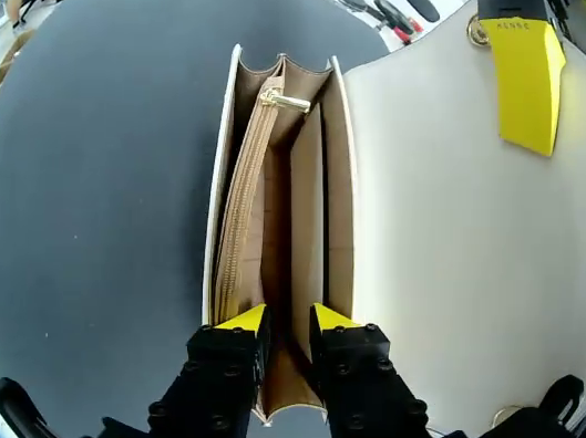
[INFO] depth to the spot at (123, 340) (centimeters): 13.8
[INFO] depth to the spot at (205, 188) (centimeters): 19.5
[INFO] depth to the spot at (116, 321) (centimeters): 13.9
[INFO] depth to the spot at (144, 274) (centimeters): 15.9
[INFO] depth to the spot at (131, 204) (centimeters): 16.1
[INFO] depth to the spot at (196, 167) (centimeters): 19.3
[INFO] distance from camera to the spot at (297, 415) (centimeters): 20.0
